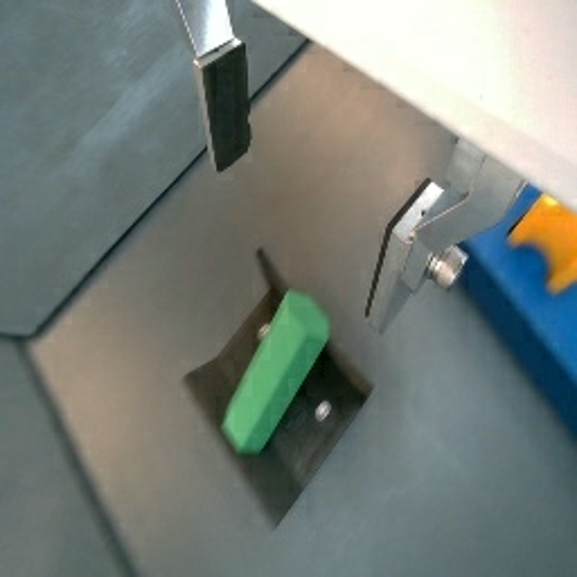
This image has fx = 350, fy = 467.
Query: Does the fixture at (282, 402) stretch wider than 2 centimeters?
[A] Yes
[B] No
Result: [A]
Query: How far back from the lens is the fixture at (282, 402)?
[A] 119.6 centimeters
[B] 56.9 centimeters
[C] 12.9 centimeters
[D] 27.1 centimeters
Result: [D]
